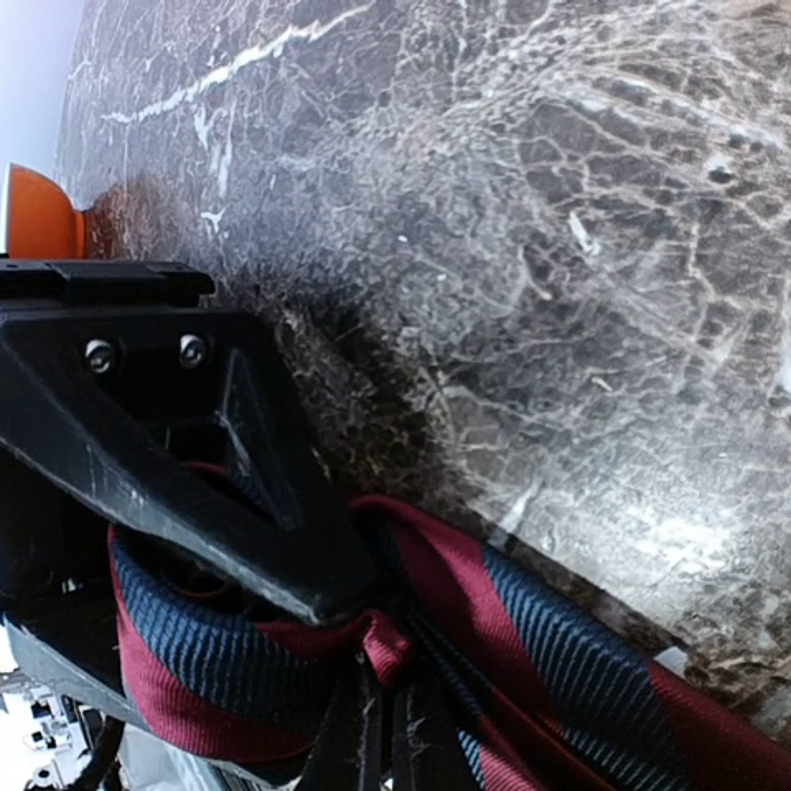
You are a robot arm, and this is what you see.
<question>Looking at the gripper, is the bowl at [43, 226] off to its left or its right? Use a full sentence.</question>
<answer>With respect to the fingers, the bowl is located on the left.</answer>
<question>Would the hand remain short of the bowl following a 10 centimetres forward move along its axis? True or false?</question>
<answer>true</answer>
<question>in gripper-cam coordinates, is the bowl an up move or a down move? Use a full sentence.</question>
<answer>In image space, the end effector points at the bowl after moving up.</answer>
